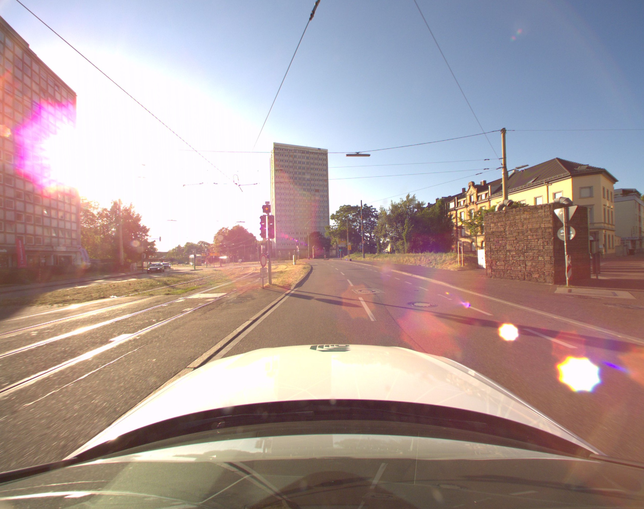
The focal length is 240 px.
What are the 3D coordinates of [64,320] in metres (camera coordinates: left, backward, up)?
(6.59, -6.06, -1.67)

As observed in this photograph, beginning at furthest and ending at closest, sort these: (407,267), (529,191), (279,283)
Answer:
(529,191) → (407,267) → (279,283)

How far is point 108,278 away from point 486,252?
3601cm

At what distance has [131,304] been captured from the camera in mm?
8148

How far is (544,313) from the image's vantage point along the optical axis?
5902 mm

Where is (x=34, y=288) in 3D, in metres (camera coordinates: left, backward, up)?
(21.45, -17.71, -2.59)

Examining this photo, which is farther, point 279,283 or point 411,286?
point 279,283

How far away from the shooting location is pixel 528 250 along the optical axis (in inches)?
445

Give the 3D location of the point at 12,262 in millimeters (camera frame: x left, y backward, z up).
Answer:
(40682, -31225, -1199)

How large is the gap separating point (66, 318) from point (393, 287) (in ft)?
35.7

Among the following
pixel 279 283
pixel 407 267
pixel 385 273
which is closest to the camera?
pixel 279 283

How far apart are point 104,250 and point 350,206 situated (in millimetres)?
65840

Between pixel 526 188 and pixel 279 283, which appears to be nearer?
pixel 279 283

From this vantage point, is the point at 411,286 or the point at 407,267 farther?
the point at 407,267

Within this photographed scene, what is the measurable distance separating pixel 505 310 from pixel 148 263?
297 feet

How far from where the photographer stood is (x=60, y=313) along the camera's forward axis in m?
6.88

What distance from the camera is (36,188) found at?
34.6m

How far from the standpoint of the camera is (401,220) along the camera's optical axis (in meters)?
44.0

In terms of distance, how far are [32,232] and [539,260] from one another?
55798 millimetres

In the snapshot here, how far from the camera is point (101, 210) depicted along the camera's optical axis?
55096 mm

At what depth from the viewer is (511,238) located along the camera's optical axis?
11.9m

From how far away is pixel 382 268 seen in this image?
23.3 metres

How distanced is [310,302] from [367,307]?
6.26 feet
